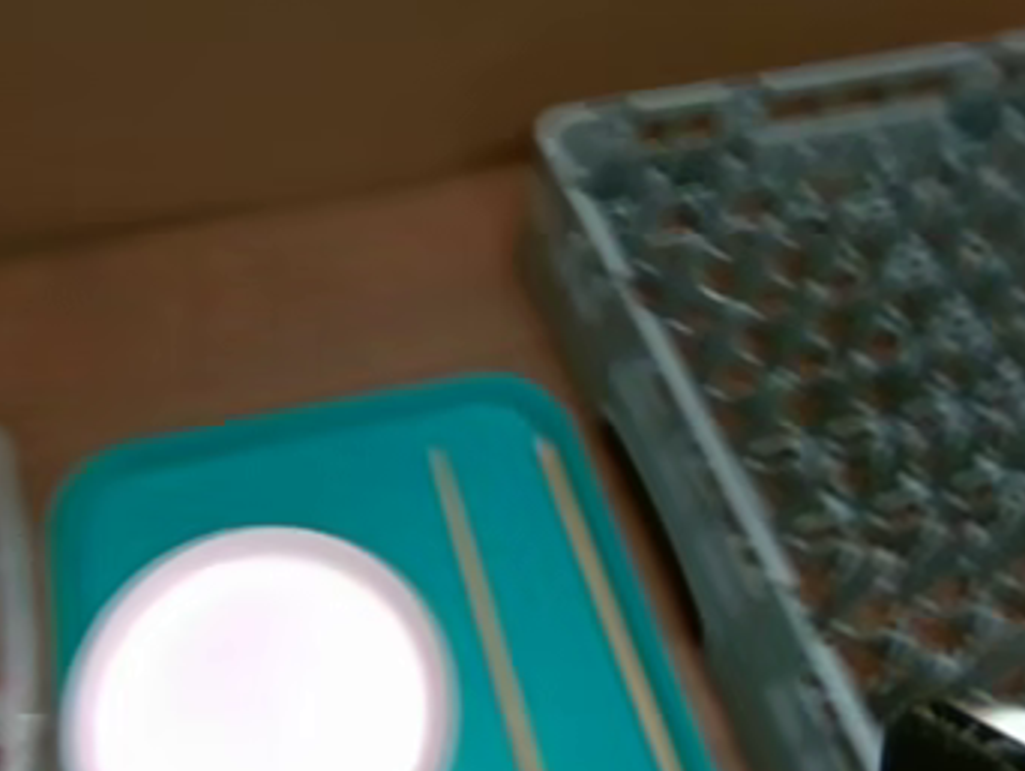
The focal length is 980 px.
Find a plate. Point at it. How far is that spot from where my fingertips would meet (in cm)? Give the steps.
Where the fingertips would meet: at (409, 739), depth ≈ 9.5 cm
Plate: at (259, 688), depth ≈ 49.3 cm
Forward = object depth - fingertip depth = 49.3 - 9.5 = 39.8 cm
Right of the fingertips ≈ -8.0 cm
Down from the fingertips ≈ 11.5 cm
Distance = √(forward² + right² + down²) = √(39.8² + (-8.0)² + 11.5²) = 42.2 cm
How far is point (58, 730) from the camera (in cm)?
48.0
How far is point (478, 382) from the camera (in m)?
0.59
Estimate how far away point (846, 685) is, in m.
0.41
